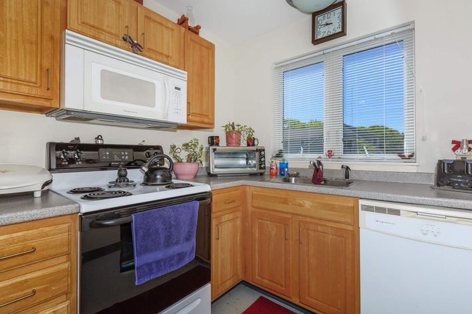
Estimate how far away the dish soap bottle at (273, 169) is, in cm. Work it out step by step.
Endpoints: (271, 159), (271, 177)
Physical size ≈ 19.1 cm
Size in pixels = 177 − 159 = 18 px
Focal length ≈ 230 px
Depth = focal length × physical size ÷ size in pixels = 230 × 19.1 ÷ 18 = 244.1 cm
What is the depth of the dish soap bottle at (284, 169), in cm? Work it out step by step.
Endpoints: (283, 159), (283, 176)
Physical size ≈ 18.0 cm
Size in pixels = 176 − 159 = 17 px
Depth = focal length × physical size ÷ size in pixels = 230 × 18.0 ÷ 17 = 243.5 cm
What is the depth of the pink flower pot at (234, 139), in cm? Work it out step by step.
Endpoints: (233, 130), (233, 146)
Physical size ≈ 17.2 cm
Size in pixels = 146 − 130 = 16 px
Depth = focal length × physical size ÷ size in pixels = 230 × 17.2 ÷ 16 = 247.2 cm
